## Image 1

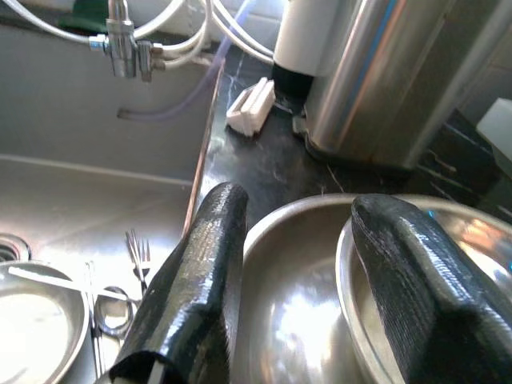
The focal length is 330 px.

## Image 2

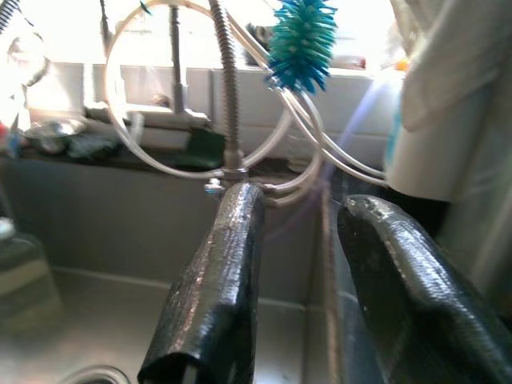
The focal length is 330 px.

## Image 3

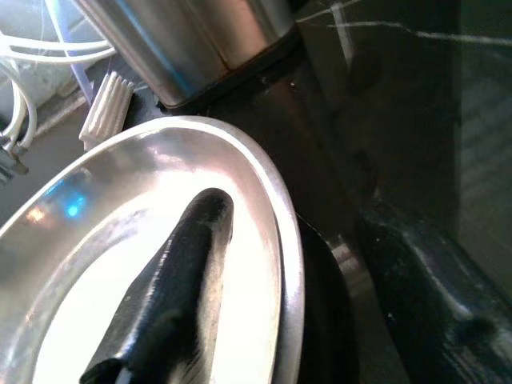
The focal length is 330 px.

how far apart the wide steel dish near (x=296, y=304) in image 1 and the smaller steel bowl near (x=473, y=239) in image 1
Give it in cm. The estimated distance from the smaller steel bowl near (x=473, y=239) in image 1 to the wide steel dish near (x=296, y=304) in image 1 is 10.9 centimeters.
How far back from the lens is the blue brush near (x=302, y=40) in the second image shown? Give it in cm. The blue brush near (x=302, y=40) in the second image shown lies at roughly 27.2 centimeters from the camera.
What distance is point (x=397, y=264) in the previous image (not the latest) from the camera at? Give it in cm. From where the picture was taken, point (x=397, y=264) in the previous image (not the latest) is about 6.3 centimeters away.
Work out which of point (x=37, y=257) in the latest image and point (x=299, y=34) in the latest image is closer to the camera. Depth-wise, of point (x=37, y=257) in the latest image and point (x=299, y=34) in the latest image, the nearer is point (x=37, y=257) in the latest image.
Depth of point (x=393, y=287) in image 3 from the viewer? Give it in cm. The range from the camera to point (x=393, y=287) in image 3 is 7.3 centimeters.
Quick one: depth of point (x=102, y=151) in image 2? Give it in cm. Judging by eye, point (x=102, y=151) in image 2 is 47.8 centimeters from the camera.
